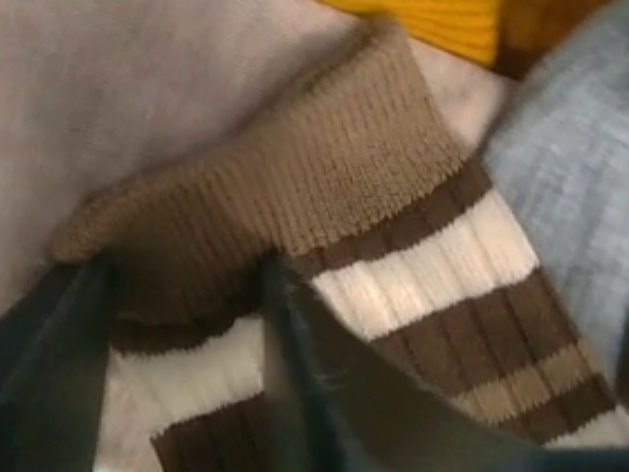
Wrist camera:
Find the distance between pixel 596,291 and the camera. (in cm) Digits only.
15.8

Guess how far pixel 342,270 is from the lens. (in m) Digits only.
0.138

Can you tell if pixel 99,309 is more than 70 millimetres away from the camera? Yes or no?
Yes.

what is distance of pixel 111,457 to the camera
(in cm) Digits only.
14.7

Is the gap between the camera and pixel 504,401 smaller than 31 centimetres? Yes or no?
Yes.

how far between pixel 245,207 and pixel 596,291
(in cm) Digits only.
6.7

